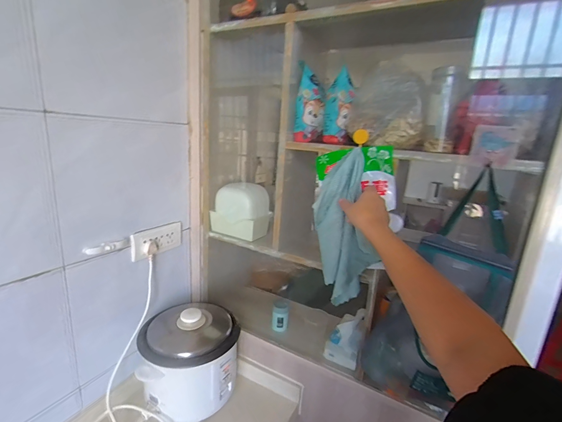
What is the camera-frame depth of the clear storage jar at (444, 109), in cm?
55.1
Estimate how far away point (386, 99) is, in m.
0.549
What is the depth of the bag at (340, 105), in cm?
63.2
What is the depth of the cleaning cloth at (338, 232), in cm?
62.0
